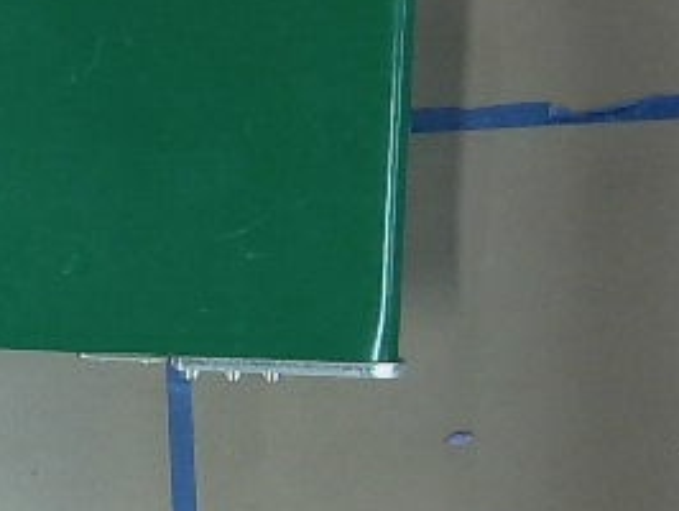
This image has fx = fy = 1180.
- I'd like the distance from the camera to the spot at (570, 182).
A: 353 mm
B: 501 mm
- B
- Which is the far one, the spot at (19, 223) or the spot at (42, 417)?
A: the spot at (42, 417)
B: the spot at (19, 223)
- A
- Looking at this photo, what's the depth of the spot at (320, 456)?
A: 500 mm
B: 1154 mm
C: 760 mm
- A
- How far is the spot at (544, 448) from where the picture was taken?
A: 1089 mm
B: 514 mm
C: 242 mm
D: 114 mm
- B
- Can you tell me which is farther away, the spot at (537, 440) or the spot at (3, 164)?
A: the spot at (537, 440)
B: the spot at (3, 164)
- A
